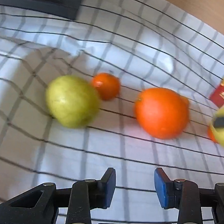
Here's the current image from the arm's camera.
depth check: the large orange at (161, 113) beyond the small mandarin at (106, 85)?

no

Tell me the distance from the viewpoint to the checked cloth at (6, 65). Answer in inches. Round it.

The camera is 8 in from the checked cloth at (6, 65).

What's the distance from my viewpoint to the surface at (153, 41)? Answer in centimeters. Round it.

Around 36 cm.

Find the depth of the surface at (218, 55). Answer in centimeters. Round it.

Its depth is about 43 cm.

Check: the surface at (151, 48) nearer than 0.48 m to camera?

yes

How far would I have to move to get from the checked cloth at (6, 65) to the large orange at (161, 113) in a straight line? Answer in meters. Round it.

Best guess: 0.21 m.

